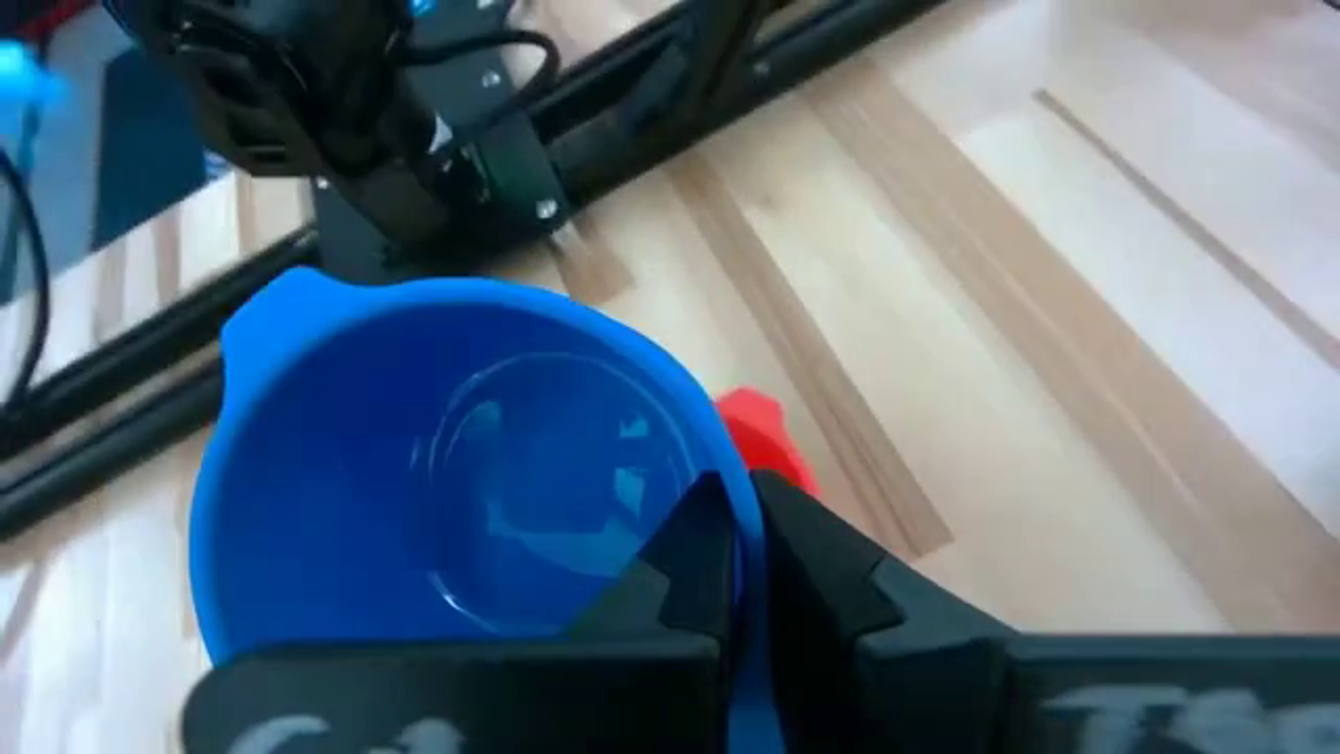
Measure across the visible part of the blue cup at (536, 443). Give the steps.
True size: about 7.3 cm
Edges: (201, 470), (725, 429)
Size in pixels = sqrt((725 - 201)^2 + (470 - 429)^2) = 526 px
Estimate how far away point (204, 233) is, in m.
0.422
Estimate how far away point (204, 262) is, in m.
0.408
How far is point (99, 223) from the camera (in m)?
2.046
